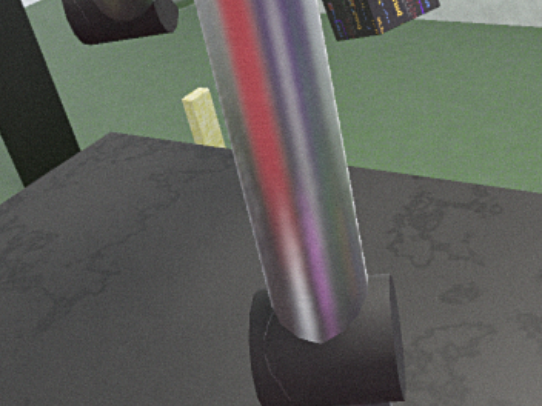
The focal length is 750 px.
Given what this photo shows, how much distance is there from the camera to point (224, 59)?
245 mm

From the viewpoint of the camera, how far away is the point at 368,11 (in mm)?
650

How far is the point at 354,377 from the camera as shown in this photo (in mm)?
289

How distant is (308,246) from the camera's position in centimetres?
27.1

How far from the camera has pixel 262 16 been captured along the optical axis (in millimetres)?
233

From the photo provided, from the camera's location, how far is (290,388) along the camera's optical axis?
11.61 inches

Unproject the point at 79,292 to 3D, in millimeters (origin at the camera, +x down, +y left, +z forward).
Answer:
(68, 144, 589)

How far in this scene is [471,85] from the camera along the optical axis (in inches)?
111.07

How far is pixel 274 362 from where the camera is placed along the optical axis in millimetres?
293

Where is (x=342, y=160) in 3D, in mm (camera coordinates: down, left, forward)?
(-15, -26, 269)

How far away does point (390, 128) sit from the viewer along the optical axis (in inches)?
104.94

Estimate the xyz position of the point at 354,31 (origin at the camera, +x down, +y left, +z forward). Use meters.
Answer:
(-0.159, -0.077, 0.683)
